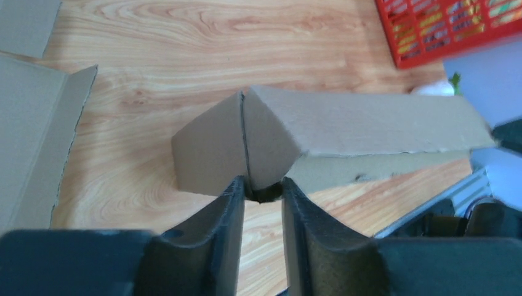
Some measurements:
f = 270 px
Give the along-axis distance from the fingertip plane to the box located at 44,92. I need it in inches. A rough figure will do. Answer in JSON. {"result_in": 4}
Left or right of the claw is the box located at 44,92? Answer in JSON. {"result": "left"}
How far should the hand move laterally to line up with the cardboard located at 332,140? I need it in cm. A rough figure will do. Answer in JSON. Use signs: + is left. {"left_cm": -4}
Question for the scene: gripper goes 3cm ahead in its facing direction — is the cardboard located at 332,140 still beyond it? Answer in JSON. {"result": false}
